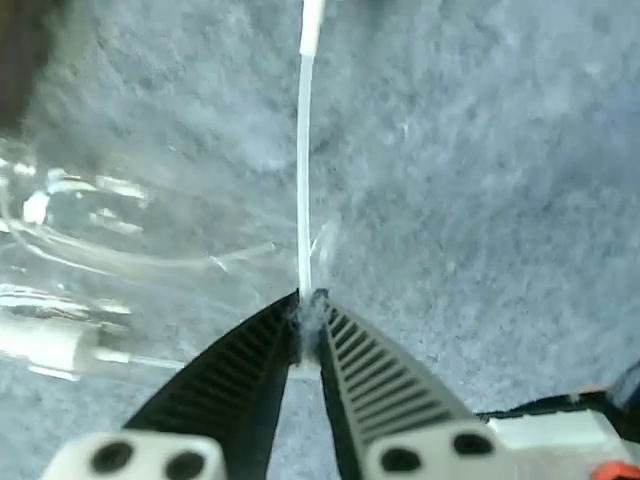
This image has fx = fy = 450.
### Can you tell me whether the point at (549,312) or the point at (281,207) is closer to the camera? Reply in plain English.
Going with the point at (281,207).

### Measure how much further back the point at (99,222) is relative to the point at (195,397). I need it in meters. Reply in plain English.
Estimated 0.075 metres.

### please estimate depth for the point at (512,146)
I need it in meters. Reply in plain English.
Estimated at 0.153 metres.

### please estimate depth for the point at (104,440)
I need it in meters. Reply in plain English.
Around 0.076 metres.

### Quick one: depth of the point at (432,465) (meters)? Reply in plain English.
Roughly 0.071 metres from the viewpoint.

